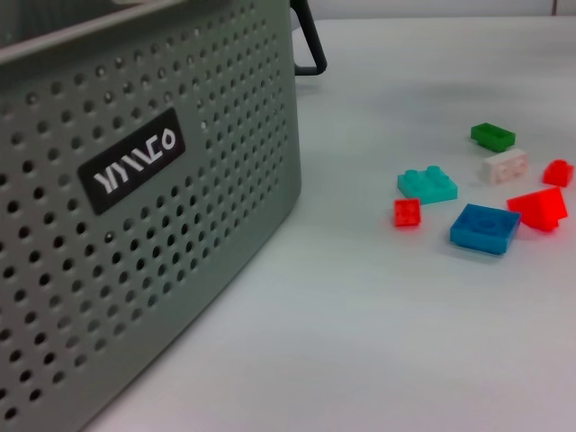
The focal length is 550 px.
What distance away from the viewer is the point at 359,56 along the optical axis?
27.35 inches

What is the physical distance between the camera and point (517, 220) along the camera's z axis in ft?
1.05

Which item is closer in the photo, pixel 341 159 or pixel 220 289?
pixel 220 289

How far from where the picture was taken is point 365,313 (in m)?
0.29

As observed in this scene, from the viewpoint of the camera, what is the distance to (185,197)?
25.6 cm

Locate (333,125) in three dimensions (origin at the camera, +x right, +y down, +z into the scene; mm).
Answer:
(47, -88, 509)

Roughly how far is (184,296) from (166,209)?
1.95 inches

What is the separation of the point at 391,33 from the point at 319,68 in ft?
0.81

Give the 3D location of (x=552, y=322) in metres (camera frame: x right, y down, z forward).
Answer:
(0.129, 0.049, 0.266)

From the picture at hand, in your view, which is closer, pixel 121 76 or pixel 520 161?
pixel 121 76

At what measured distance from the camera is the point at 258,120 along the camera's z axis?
0.31 m

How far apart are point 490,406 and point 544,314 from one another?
67mm

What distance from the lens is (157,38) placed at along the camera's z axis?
0.734ft

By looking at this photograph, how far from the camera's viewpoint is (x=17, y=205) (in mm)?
184

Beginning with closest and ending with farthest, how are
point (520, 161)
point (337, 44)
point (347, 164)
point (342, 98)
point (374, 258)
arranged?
point (374, 258), point (520, 161), point (347, 164), point (342, 98), point (337, 44)

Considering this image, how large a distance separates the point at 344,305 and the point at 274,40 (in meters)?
0.15

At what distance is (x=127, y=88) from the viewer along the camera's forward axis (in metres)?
0.22

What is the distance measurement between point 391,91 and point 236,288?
1.106 ft

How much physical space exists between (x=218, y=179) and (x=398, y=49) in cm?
49.8

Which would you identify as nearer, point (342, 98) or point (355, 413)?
point (355, 413)

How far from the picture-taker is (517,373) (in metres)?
0.24

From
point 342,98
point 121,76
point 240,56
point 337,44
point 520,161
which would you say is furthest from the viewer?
point 337,44

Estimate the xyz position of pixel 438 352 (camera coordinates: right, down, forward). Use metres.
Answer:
(0.073, 0.062, 0.258)
